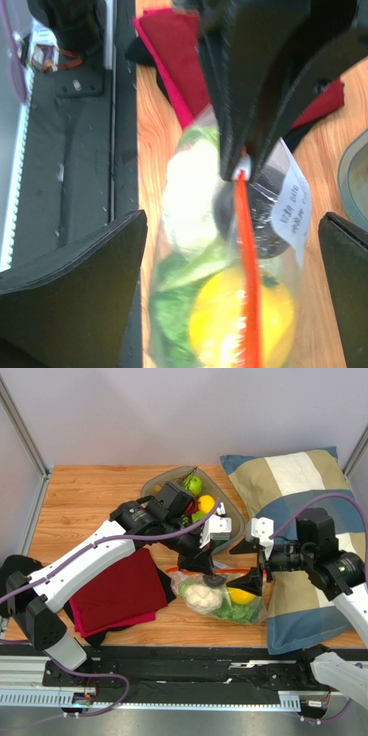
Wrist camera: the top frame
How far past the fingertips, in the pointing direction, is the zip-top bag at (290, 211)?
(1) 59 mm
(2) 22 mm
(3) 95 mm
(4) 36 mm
(4) 36 mm
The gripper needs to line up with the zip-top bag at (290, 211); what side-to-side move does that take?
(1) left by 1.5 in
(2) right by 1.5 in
(2) right by 1.5 in
